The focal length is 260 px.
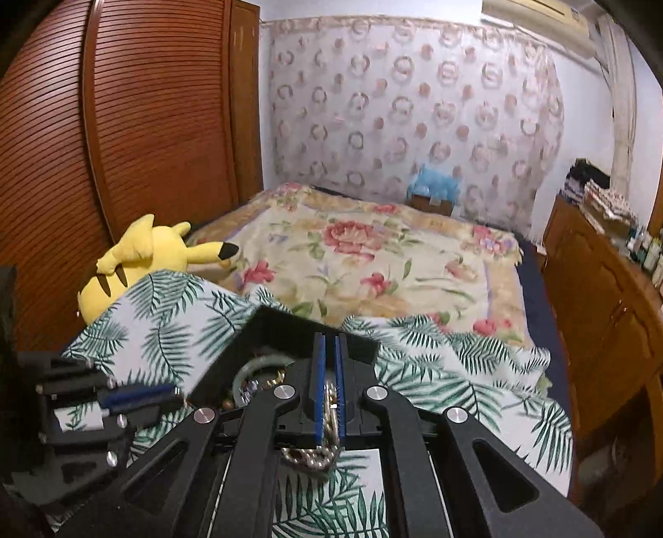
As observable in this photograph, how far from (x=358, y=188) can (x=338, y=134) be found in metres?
0.478

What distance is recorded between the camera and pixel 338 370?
93mm

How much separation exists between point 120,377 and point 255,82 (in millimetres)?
2300

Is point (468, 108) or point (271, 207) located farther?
point (468, 108)

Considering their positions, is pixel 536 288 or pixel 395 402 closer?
pixel 395 402

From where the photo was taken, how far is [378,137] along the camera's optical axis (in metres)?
1.732

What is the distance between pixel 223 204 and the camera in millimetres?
1233

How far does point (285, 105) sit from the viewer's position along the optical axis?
1826mm

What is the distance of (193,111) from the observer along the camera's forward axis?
0.851 m

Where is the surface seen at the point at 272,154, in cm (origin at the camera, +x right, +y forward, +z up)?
(-52.9, 213.7, 104.6)

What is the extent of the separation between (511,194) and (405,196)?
85.1cm

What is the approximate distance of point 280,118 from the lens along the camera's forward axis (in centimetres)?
190.5

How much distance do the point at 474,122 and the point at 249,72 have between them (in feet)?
5.788

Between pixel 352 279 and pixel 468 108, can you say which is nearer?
pixel 352 279

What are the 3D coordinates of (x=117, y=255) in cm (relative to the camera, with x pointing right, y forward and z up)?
(-57.5, 51.5, 4.5)

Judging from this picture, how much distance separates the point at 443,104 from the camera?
141.9cm

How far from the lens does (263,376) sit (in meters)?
0.242

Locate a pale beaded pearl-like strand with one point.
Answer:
(331,404)
